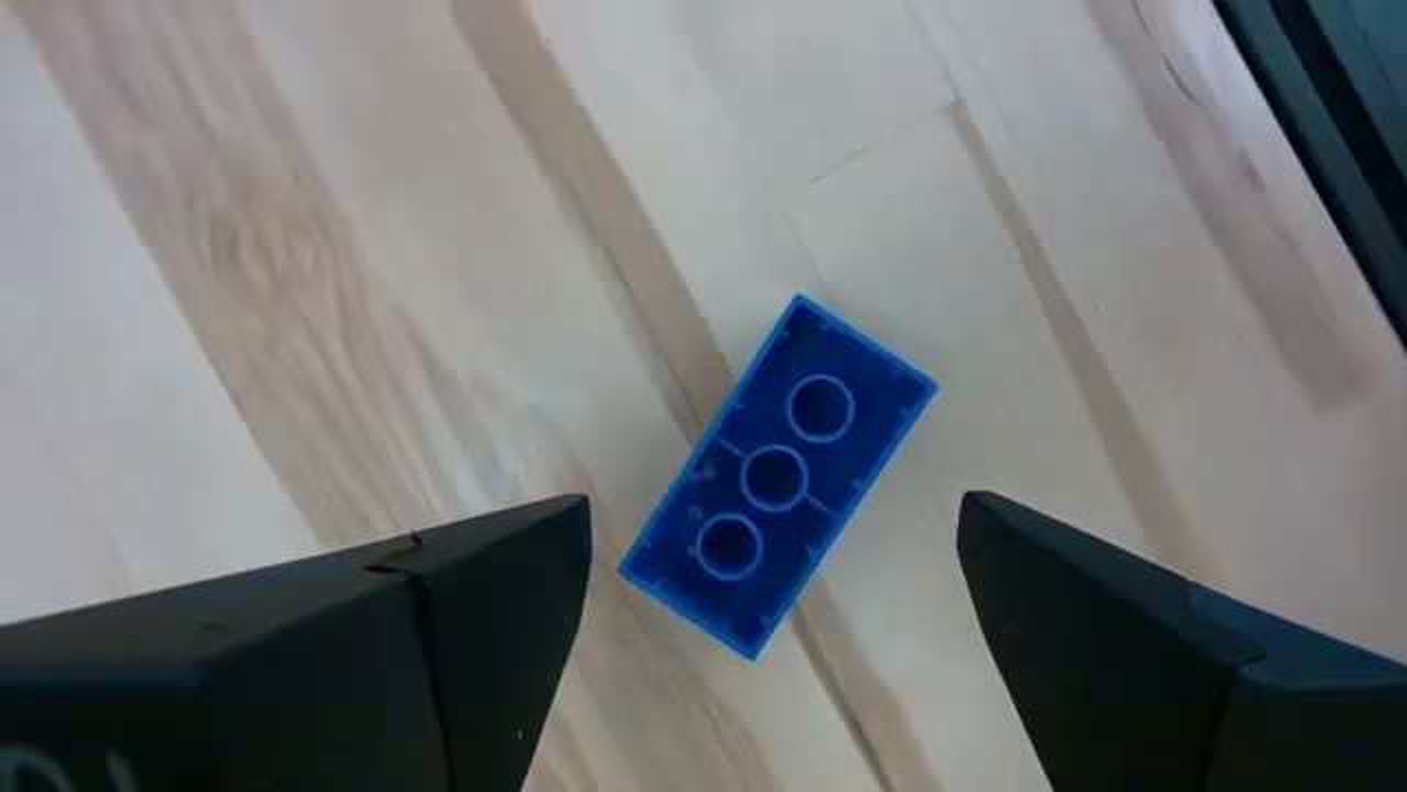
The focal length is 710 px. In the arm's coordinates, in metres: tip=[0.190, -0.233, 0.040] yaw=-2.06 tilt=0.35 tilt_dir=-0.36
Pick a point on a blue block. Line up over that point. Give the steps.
Blue block: at (783, 476)
Where the gripper would land: (771, 502)
Error right in the image ≈ 0.002 m
Error up in the image ≈ 0.005 m
Image right, in the arm's axes = (cos(yaw), sin(yaw)) = (cos(-2.06), sin(-2.06)) = (-0.470, -0.883)
Image up, in the arm's axes = (-sin(yaw), cos(yaw)) = (0.883, -0.470)
Move = error right × image right + error up × image up = 0.002 × (-0.470, -0.883) + 0.005 × (0.883, -0.470) = (0.003, -0.004) m
New position = tip + move = (0.190, -0.233) + (0.003, -0.004) = (0.193, -0.237) m
Distance to move = √(0.003² + (-0.004)²) = 0.005 m
Lined up before the move (within 0.02 m)? 0.005 < 0.02, so yes
